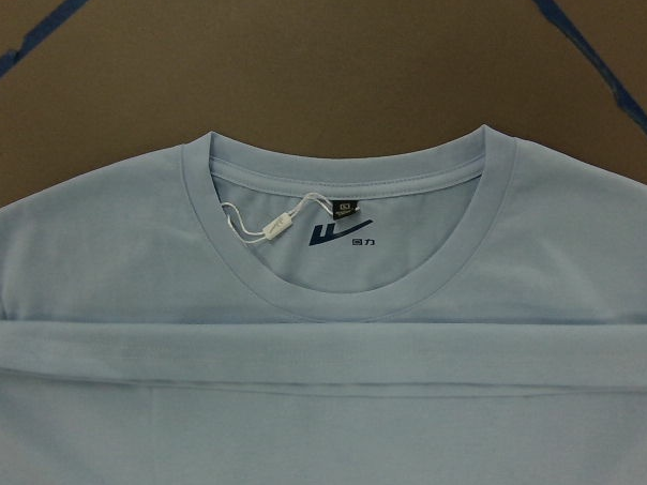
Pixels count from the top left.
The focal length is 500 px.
Between pixel (156,441) and pixel (258,331), what's the distance? Use millimeters. Tell me briefly. -> 94 mm
how far is pixel (470,6) from pixel (603,322) in real life
Use millimeters. Tell me briefly. -> About 201 mm, straight-line.
I'd like the distance from the camera to pixel (258,331). Use millimeters. Tell me briefly. -> 300 mm from the camera.
